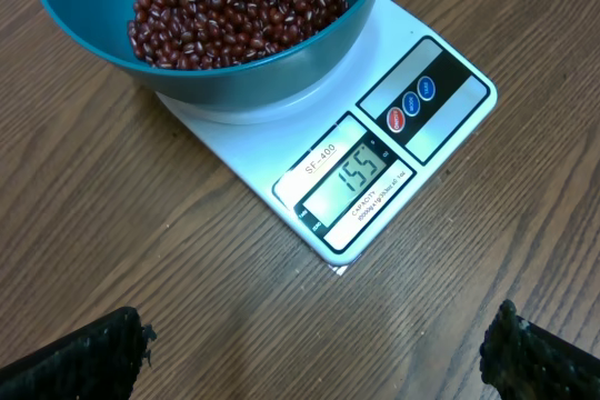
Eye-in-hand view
- depth of the display at x=348, y=179
In centimeters, please.
- 21.2 cm.
- If we only count the gripper's forward direction, how far is the bowl at x=245, y=87 from the fingertips (centimeters)?
- Still 9.1 cm.
- Give the along-axis distance from the fingertip plane to the scale at x=336, y=151. In centimeters, please.
- 13.5 cm more.
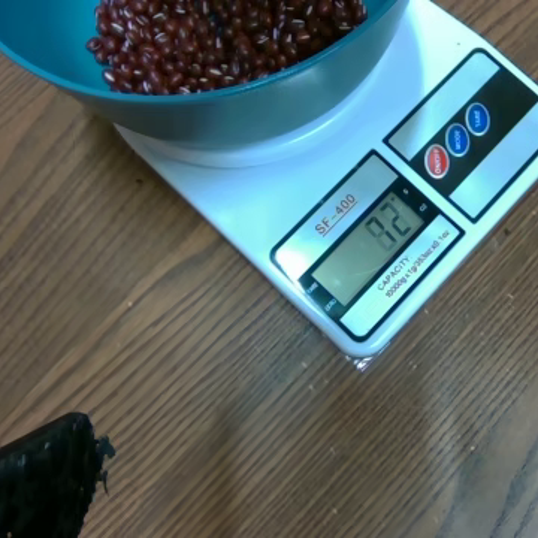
- depth of the white scale at x=356, y=203
In centimeters, please.
- 21.3 cm.
- If we only count the gripper's forward direction, how far is the blue bowl at x=230, y=117 from the fingertips (centimeters)?
- Still 9.1 cm.
- Give the along-axis distance from the fingertip plane to the display at x=389, y=224. In centimeters, please.
- 12.8 cm more.
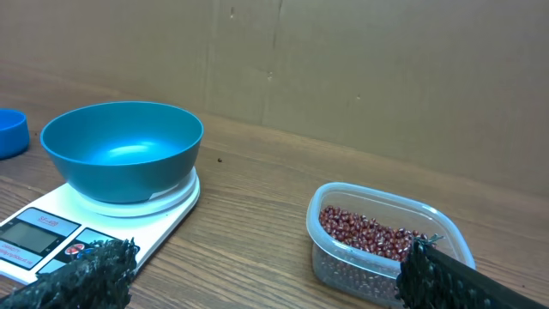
- depth of the white scale at x=50, y=231
In centimeters, please.
- 27.9 cm.
- If we only count the gripper's forward direction, how far is the blue bowl at x=121, y=145 from the fingertips (centimeters)?
- Still 28.3 cm.
- Give the along-axis distance from the fingertip plane to the display at x=26, y=235. In centimeters, please.
- 14.1 cm more.
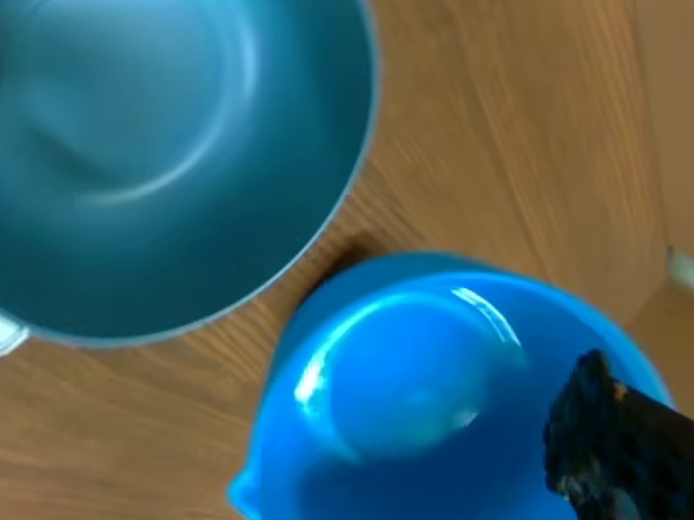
- depth of the blue bowl at x=147, y=96
In centimeters, please.
- 27.2 cm.
